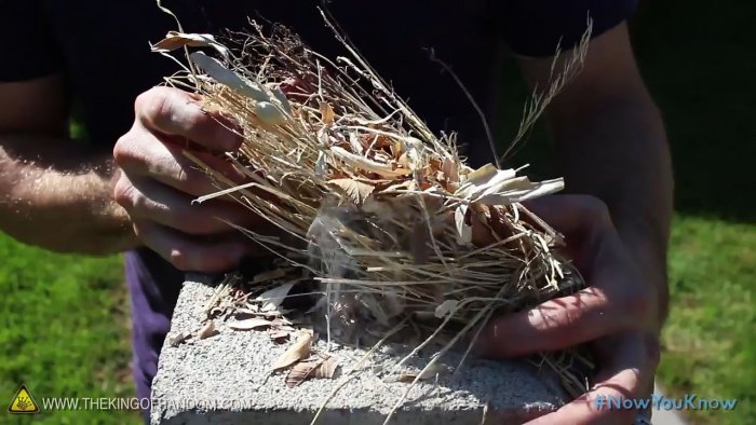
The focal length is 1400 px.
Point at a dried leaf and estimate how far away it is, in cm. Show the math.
Position in the image: (524, 193)
Edges: (480, 202), (564, 183)
Span in pixels = √((564 - 480)² + (202 - 183)²) = 86 px
True span ≈ 4.2 cm
Distance from the camera = focal length × true span / span in pixels = 1400 × 4.2 / 86 = 68.4 cm
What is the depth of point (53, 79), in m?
0.95
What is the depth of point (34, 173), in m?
0.93
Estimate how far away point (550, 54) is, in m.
0.89
